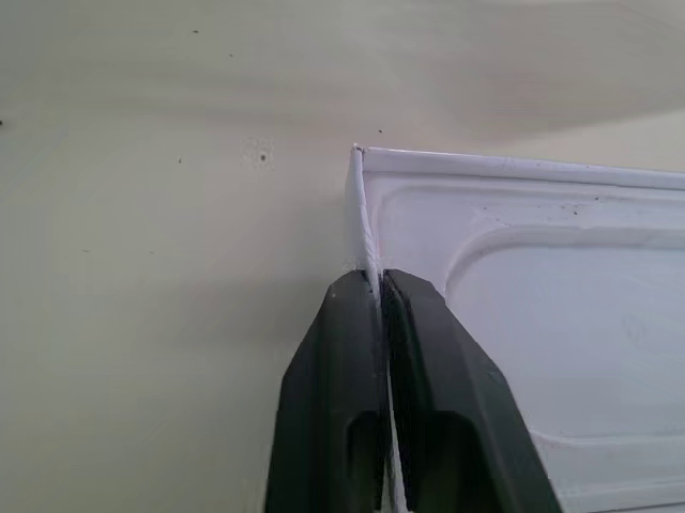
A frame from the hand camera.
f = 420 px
What's the z-distance of the thin wall at <362, 215> from the camera?
Answer:
Around 10.1 centimetres.
At what distance from the camera does the spot at pixel <392, 203> appear?
Answer:
Around 11.5 centimetres.
what depth is the spot at pixel <652, 343> at
Answer:
Around 11.7 centimetres.
How far off is the spot at pixel <459, 186> from whoever took this picture?
Answer:
Around 12.1 centimetres.
the spot at pixel <326, 297> vs the spot at pixel <406, 235>, which is further away
Answer:
The spot at pixel <406, 235>.
Taking 30 centimetres as the threshold, is the spot at pixel <619, 173> beyond it from the camera? True or false?
Answer:
False.
From the camera, how far is the spot at pixel <569, 148>?
Answer:
Around 15.8 centimetres.
